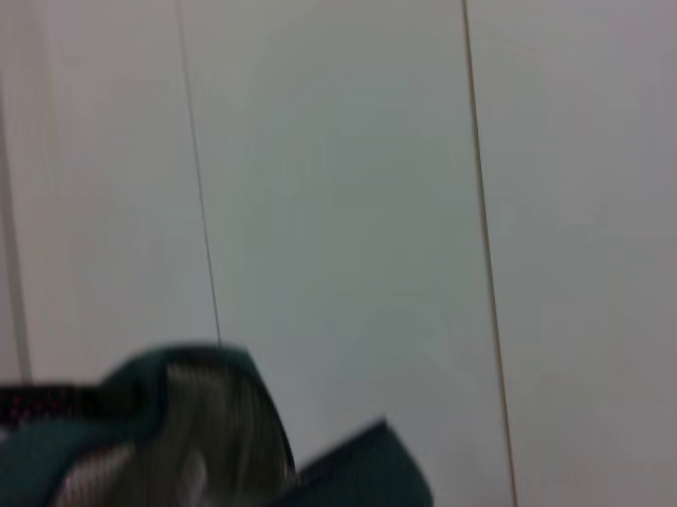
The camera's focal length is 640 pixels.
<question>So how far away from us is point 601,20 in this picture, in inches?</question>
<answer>16.3</answer>
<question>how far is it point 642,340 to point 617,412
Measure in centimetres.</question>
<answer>5.4</answer>
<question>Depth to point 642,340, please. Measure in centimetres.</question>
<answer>41.6</answer>
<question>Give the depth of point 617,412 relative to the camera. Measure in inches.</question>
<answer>17.1</answer>
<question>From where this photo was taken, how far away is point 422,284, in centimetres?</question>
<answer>53.0</answer>
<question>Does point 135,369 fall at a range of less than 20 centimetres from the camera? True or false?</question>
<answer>False.</answer>
